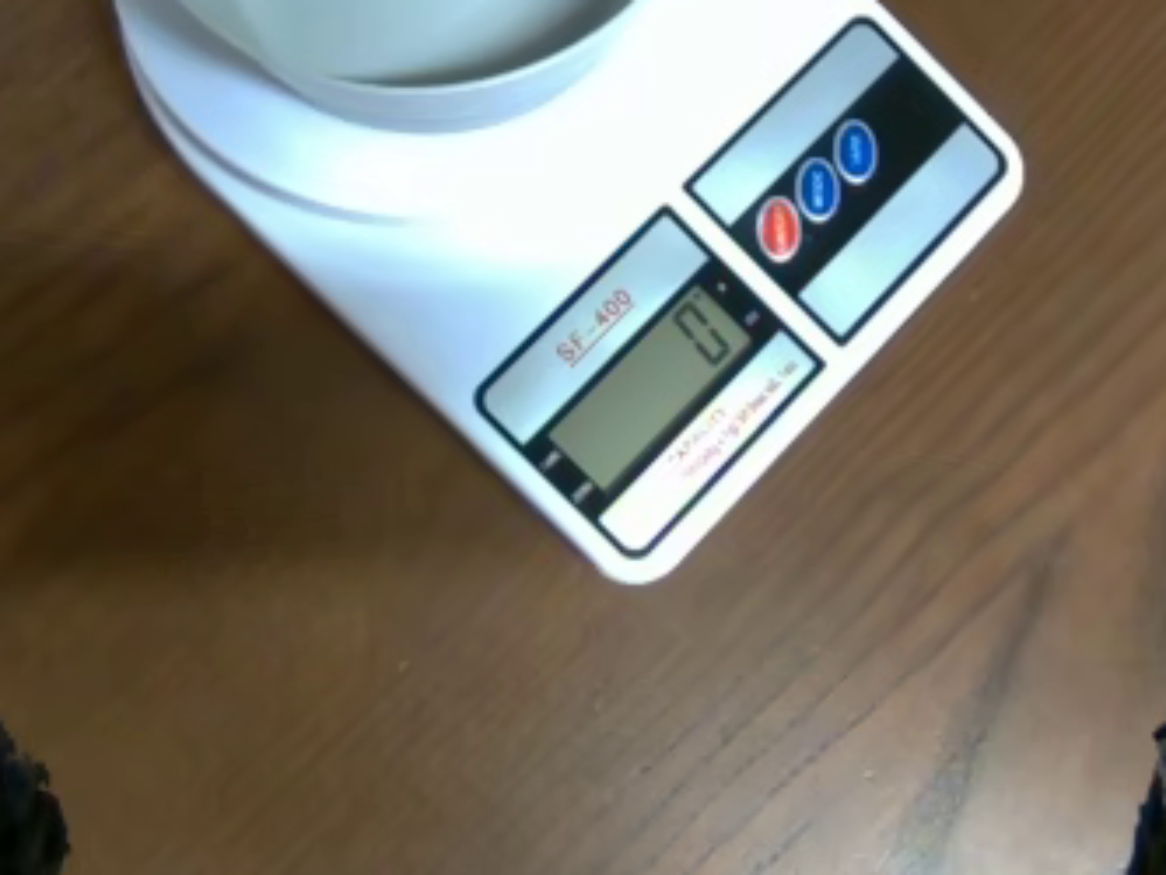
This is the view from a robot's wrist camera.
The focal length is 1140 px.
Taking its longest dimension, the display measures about 5.2 cm.
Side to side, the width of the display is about 2.0 cm.
